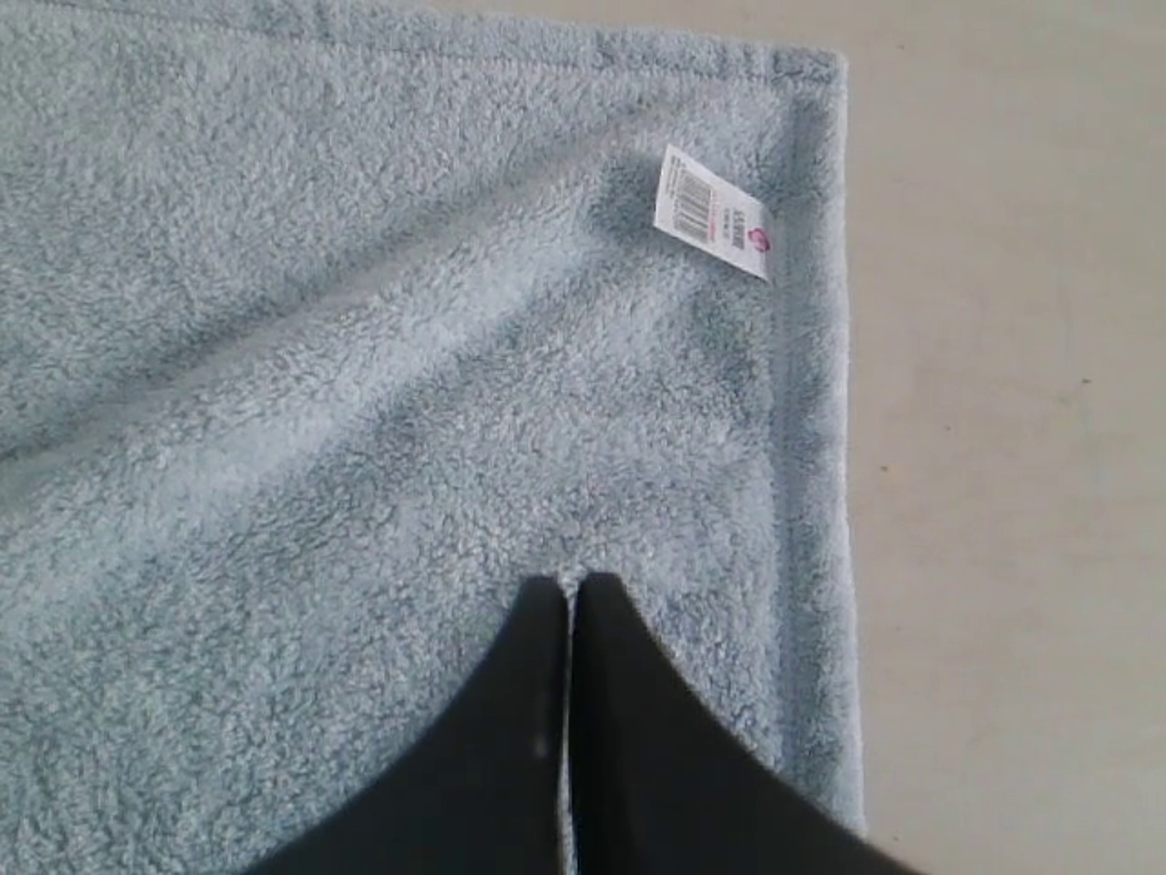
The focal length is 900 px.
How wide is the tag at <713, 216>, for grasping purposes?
3.9 centimeters

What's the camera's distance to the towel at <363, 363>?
24.0 centimeters

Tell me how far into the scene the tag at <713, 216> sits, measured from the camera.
26.9 centimeters

